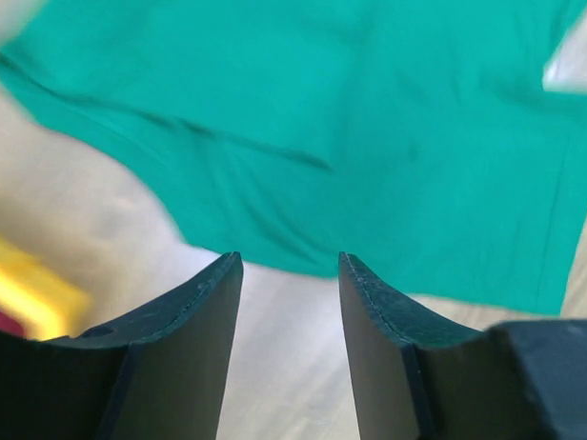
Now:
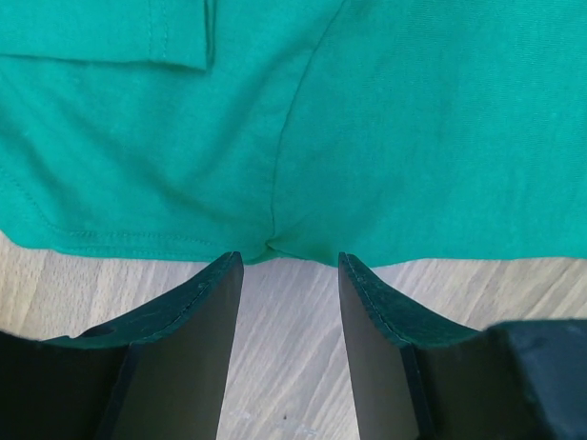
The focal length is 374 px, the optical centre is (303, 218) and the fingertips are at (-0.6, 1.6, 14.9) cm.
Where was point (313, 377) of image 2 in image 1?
[341, 376]
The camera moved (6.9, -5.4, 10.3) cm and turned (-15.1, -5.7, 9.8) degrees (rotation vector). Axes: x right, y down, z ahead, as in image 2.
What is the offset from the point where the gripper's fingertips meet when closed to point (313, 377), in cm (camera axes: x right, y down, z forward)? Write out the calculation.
In image 1: (341, 376)
Lens distortion: small
Without the rotation = (341, 376) rotated by (15.1, 5.7, -9.8) degrees = (392, 260)
Disparity in y = 260 - 377 = -117 px
Pixels from centre = 260 - 218 = 42 px
Depth = (focal length · move down - pixels from centre · move ahead) / disparity = (374 · (-5.4) - 42 · 10.3) / (-117) = (-2019.6 - 432.6) / (-117) = -2452.2 / (-117) = 21.0 cm
Right of the camera = (x - centre x) · depth / focal length = (313 - 303) · 21.0 / 374 = 0.6 cm
Down from the camera = (y - centre y) · depth / focal length = (377 - 218) · 21.0 / 374 = 8.9 cm
Offset = (right, down, depth) - fingertips = (0.6, 8.9, 21.0) - (-0.6, 1.6, 14.9) = (1.2, 7.3, 6.1) cm
Is that point where the fingertips would close? no
